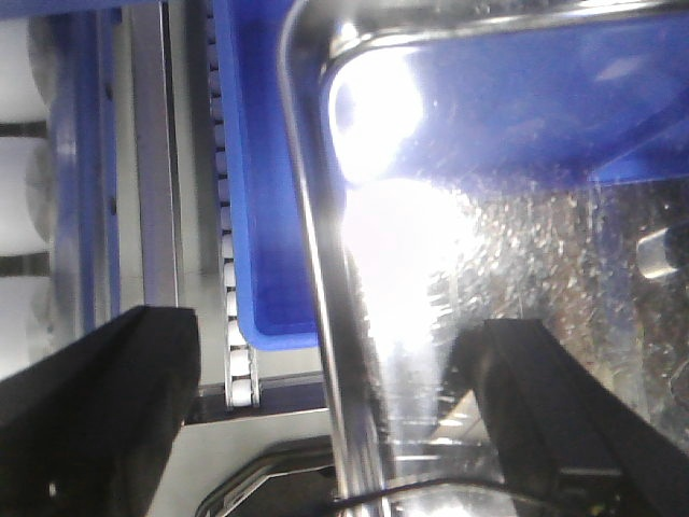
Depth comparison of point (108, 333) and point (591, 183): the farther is point (591, 183).
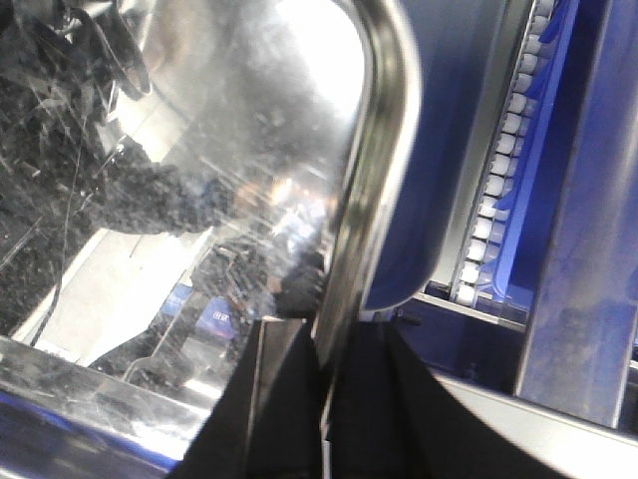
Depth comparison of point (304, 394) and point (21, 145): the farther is point (21, 145).
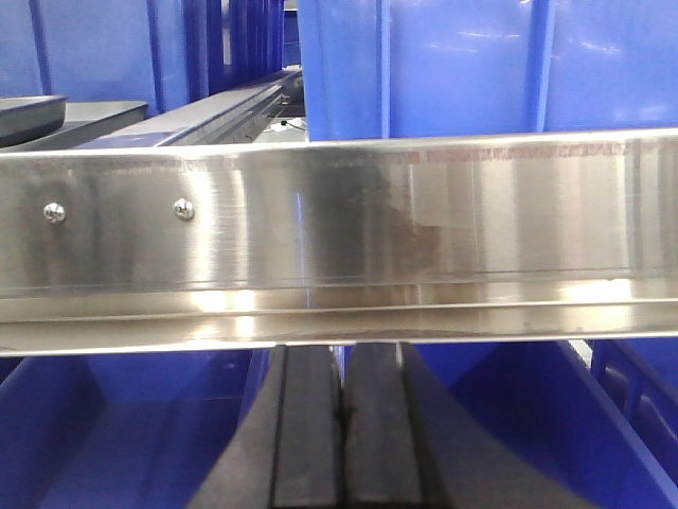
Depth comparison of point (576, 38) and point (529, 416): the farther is point (529, 416).
